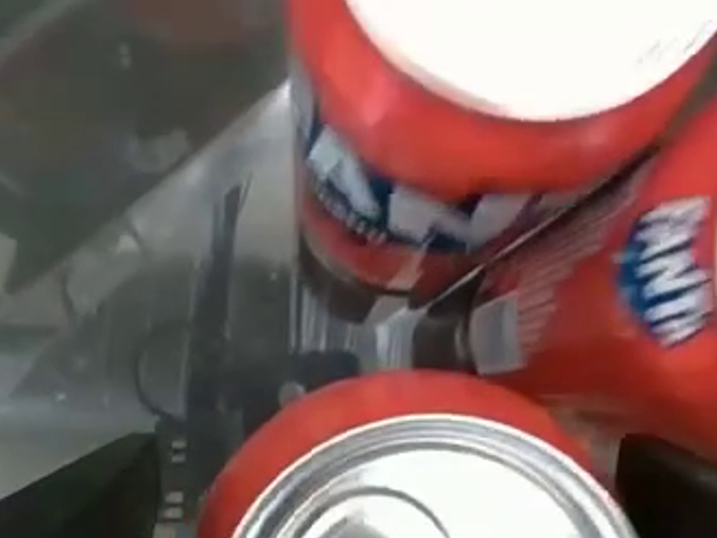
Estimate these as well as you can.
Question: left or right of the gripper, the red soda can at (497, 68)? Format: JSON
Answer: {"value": "right"}

